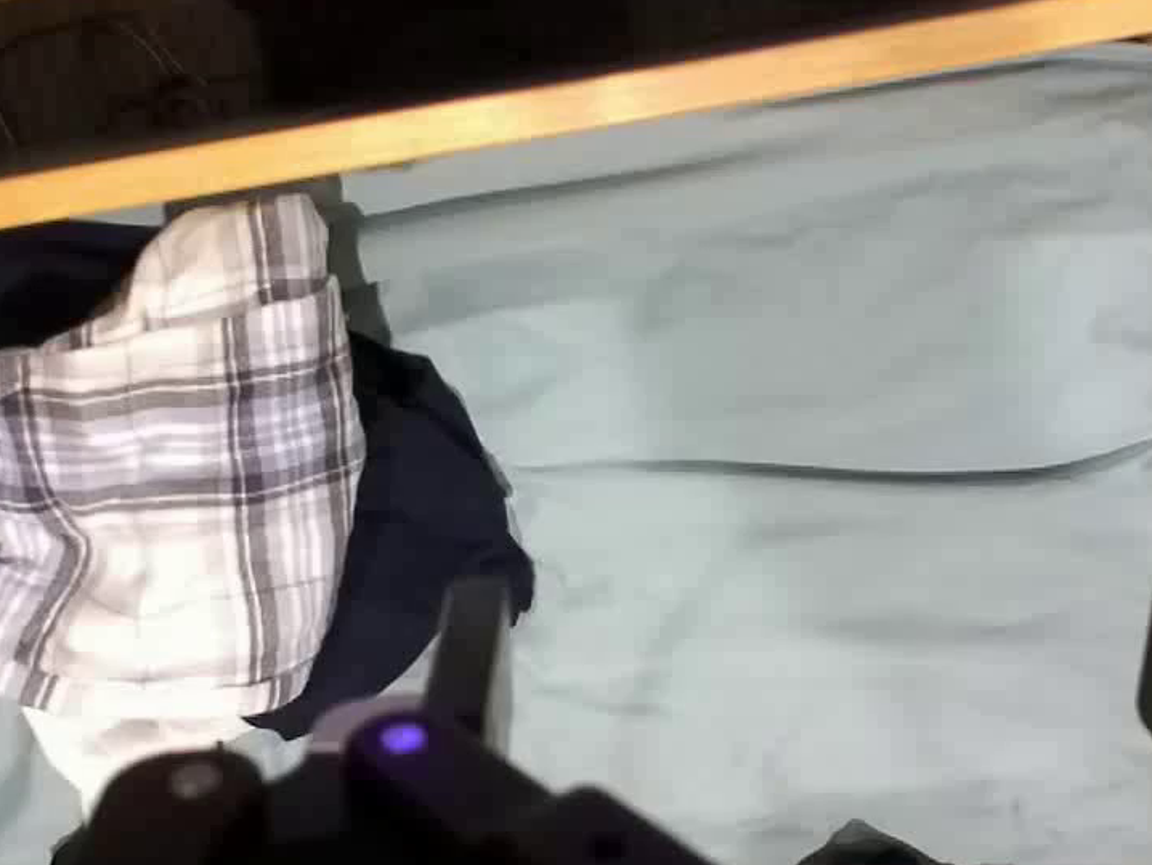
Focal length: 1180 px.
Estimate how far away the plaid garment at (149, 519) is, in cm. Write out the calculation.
Real size ≈ 20.0 cm
Endpoints: (116, 299), (179, 717)
Apparent size = sqrt((179 - 116)^2 + (717 - 299)^2) = 423 px
Depth = focal length * real size / apparent size = 1180 * 20.0 / 423 = 55.8 cm
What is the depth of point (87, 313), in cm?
61.5
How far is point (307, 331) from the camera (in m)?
0.53
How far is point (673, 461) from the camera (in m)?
0.66
